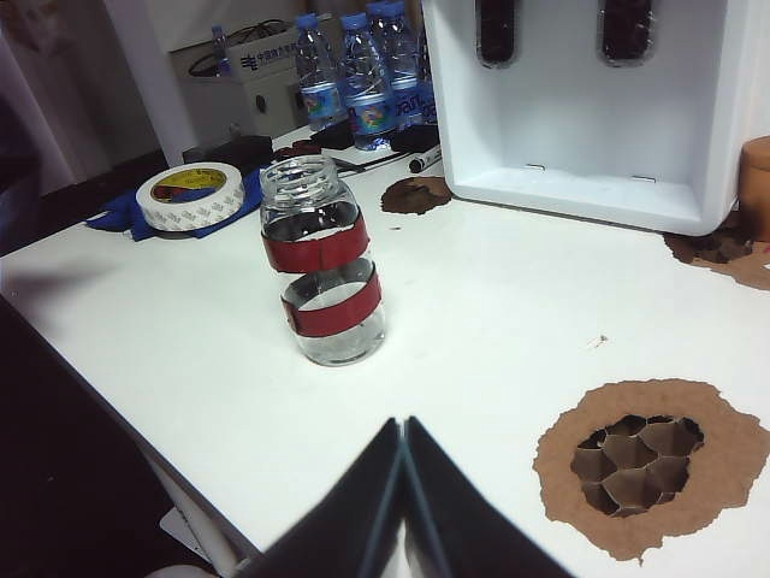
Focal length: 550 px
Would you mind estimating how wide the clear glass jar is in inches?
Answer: roughly 2.2 in
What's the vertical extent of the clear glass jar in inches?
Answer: roughly 5.1 in
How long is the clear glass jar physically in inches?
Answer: roughly 5.3 in
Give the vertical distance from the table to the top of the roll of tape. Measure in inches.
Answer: roughly 1.9 in
